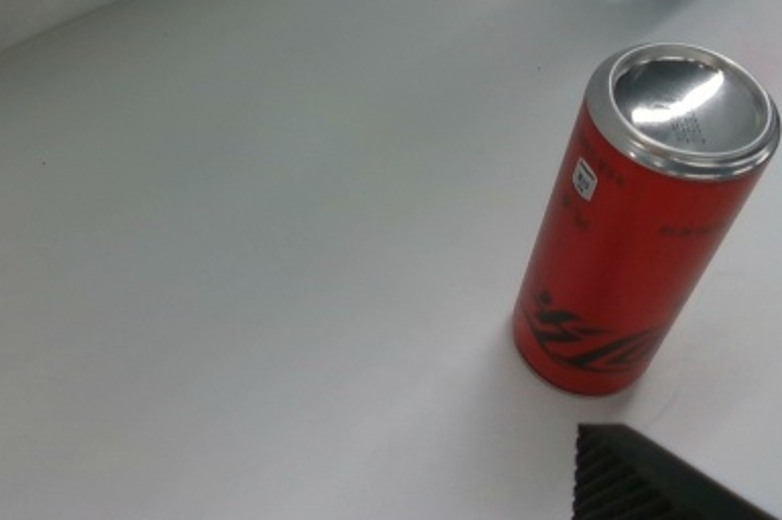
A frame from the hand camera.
Side to side, the width of the can at [675, 137] is about 53 millimeters.
